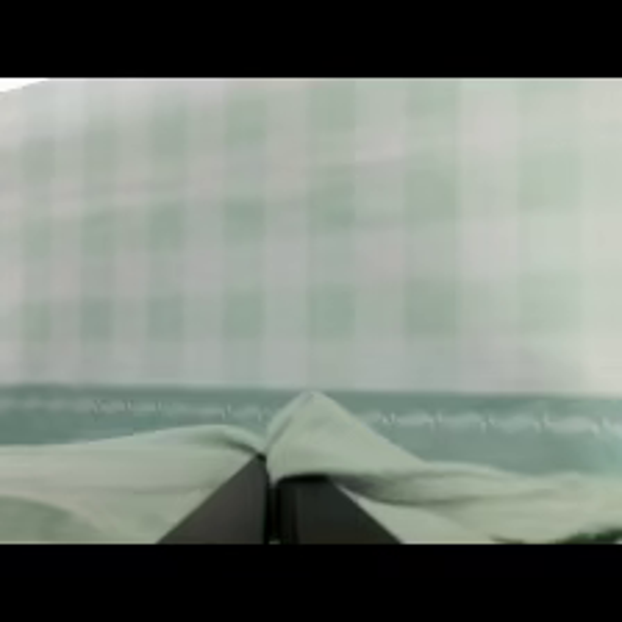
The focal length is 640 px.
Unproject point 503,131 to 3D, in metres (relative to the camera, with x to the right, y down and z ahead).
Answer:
(0.166, -0.152, 0.452)

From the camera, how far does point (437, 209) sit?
18.39 inches

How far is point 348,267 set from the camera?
49.4cm

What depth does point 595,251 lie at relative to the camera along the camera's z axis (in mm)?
420

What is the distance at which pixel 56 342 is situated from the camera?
62.4cm

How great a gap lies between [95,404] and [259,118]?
298 mm

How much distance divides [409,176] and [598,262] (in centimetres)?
14.5

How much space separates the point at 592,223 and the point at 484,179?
3.09 inches

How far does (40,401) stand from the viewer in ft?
2.063

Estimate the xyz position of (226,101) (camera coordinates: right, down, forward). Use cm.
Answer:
(-3.8, -21.3, 55.4)

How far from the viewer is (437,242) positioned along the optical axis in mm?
465

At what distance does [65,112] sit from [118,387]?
0.282 meters

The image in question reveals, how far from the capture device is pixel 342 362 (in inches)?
19.37

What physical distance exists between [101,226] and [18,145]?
0.147 meters

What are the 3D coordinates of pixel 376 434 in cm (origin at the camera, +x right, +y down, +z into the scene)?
(7.9, 6.6, 47.5)

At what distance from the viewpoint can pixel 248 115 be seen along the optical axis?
0.544 m

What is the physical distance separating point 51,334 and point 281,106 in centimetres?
31.0

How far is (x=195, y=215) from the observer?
0.561 metres
